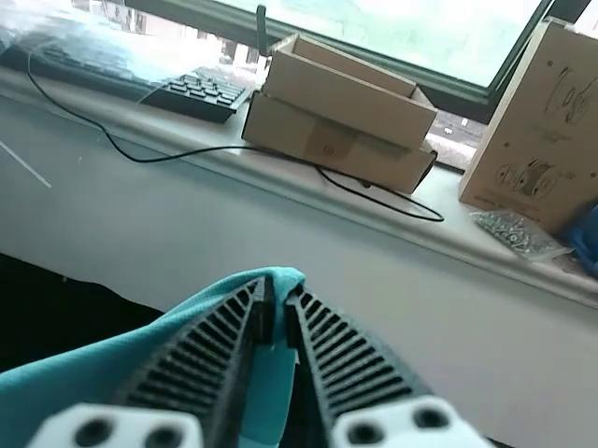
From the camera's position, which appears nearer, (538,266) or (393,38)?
(538,266)

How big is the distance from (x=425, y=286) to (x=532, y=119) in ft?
0.670

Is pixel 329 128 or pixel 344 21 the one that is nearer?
pixel 329 128

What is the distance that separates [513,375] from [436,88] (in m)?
0.441

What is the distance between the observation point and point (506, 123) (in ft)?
1.436

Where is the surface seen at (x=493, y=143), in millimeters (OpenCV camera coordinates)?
(192, -86, 450)

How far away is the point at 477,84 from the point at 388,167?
371 mm

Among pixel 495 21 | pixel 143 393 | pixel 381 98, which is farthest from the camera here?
pixel 495 21

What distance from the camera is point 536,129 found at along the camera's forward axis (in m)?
0.433

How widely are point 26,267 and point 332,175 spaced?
40.3 cm

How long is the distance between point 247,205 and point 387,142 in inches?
6.45

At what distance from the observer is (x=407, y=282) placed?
0.467 m

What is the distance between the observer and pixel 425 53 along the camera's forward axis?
2.318ft

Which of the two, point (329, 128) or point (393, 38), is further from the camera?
point (393, 38)

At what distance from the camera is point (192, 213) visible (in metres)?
0.468

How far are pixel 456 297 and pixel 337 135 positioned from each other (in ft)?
0.720

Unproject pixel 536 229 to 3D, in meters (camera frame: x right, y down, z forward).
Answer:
(0.249, 0.006, 0.472)

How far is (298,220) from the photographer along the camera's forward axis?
0.457 m

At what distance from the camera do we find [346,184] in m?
0.454

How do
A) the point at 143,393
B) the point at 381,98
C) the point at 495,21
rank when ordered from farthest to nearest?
the point at 495,21, the point at 381,98, the point at 143,393

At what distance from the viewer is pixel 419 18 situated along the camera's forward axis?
2.241 ft

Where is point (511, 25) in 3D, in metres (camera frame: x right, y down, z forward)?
(0.314, -0.315, 0.670)

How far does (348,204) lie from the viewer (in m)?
0.432
